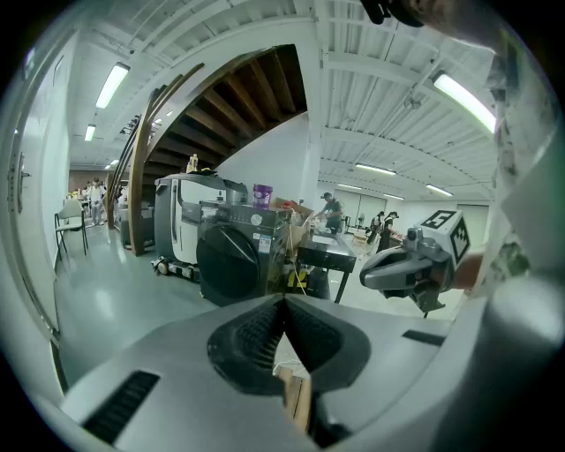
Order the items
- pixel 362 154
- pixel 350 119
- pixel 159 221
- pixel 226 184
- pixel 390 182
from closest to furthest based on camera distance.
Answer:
pixel 159 221, pixel 226 184, pixel 350 119, pixel 362 154, pixel 390 182

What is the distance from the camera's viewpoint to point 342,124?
2.112 metres

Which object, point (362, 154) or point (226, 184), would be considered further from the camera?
point (362, 154)

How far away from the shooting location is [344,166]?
4.066 metres

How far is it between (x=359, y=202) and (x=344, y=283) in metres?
4.317

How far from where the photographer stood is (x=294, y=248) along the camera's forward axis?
1.253 meters

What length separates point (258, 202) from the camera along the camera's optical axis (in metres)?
1.062

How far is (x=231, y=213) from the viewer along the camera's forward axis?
0.779 metres

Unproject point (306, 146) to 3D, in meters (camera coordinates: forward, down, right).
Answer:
(1.993, -1.364, 0.421)

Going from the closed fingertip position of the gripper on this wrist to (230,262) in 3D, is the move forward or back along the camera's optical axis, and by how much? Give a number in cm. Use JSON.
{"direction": "forward", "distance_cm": 67.4}

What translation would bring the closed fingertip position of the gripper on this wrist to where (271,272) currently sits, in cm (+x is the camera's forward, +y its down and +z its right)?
(75.3, 24.5, -7.5)

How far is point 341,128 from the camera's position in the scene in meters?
2.288

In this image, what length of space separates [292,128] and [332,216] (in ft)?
6.374

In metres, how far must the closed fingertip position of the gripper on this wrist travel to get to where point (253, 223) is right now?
0.664

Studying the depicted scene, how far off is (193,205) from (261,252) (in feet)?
1.591

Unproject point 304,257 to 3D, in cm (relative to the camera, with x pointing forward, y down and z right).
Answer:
(114.5, 26.1, 19.9)

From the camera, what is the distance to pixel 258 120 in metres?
1.694

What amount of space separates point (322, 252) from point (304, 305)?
107.5 cm

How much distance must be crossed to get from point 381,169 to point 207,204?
175.83 inches

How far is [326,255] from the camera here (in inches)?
42.90

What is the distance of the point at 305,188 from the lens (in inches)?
89.41

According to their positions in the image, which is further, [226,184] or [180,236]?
[226,184]

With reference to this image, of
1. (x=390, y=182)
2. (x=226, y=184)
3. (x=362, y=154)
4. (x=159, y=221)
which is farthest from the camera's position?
(x=390, y=182)

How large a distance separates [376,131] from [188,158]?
11.727ft

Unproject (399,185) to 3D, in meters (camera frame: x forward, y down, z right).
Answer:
(3.869, -1.563, 4.381)

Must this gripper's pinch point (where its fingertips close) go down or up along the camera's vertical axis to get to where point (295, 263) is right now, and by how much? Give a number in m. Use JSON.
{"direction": "down", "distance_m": 0.272}

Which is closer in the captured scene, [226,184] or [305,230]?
[305,230]
